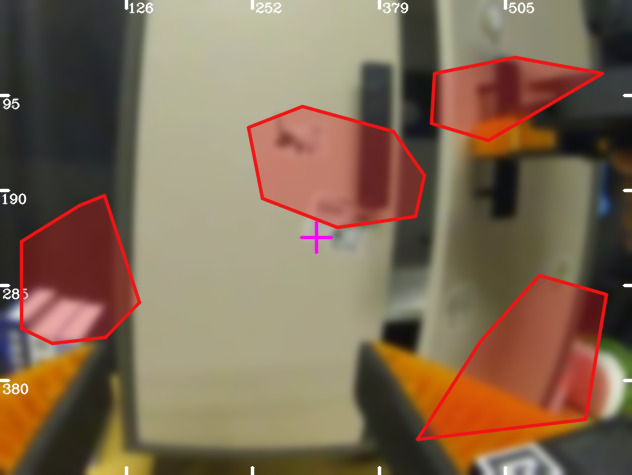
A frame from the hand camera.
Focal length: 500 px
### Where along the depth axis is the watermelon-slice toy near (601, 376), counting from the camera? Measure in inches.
Approx. 27.8 inches

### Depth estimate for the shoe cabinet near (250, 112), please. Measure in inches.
Approx. 16.6 inches

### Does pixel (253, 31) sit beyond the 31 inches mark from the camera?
No

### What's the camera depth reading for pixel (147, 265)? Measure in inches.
Approx. 17.3 inches

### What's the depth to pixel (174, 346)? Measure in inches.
Approx. 18.4 inches

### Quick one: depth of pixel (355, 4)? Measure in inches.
Approx. 16.5 inches

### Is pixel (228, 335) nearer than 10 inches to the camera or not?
No

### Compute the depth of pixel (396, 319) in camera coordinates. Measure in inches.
Approx. 20.7 inches

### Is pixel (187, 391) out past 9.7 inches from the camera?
Yes

